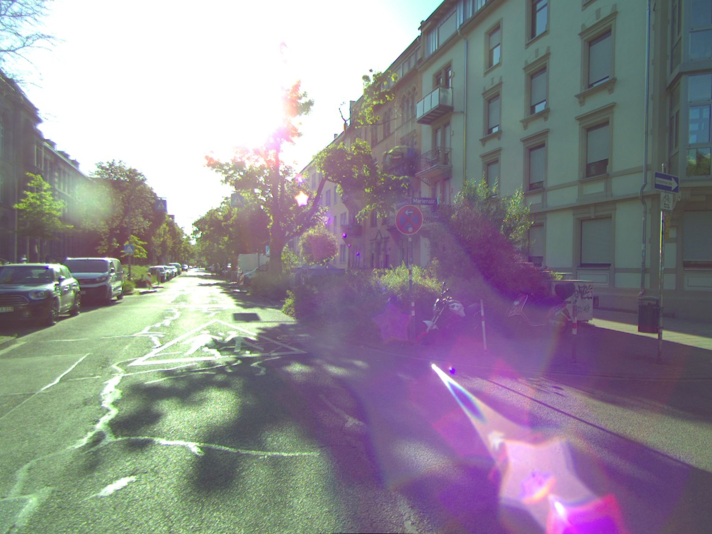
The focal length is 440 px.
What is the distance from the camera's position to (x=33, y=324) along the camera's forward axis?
33.6ft

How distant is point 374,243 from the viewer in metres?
37.5

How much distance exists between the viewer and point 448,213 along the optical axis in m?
10.9

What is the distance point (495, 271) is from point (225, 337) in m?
6.51

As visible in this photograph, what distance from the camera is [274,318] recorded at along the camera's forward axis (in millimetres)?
11908

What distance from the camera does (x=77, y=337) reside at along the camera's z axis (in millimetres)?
8658

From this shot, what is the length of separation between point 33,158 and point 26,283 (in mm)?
45964

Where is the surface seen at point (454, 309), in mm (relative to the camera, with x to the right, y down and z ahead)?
(2019, 834, 8896)

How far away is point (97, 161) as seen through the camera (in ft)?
115

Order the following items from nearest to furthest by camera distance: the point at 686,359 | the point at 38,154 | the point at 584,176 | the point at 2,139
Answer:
1. the point at 686,359
2. the point at 584,176
3. the point at 2,139
4. the point at 38,154

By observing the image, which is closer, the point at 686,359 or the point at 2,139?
the point at 686,359

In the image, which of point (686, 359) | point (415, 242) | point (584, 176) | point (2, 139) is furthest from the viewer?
point (2, 139)

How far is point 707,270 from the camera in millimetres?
13345

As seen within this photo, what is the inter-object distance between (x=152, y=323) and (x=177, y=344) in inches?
112

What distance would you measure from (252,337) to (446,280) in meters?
4.45

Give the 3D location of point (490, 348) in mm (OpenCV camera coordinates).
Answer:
(2566, 1493, 8225)

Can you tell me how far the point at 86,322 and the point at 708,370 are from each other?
12785mm

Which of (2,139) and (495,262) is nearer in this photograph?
(495,262)

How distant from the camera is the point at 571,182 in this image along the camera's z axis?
1722 centimetres

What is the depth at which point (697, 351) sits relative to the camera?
8.03m

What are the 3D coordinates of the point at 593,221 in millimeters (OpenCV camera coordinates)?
(9067, -1667, 16419)

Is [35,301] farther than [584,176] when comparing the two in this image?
No

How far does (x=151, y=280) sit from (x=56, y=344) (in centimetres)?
2526
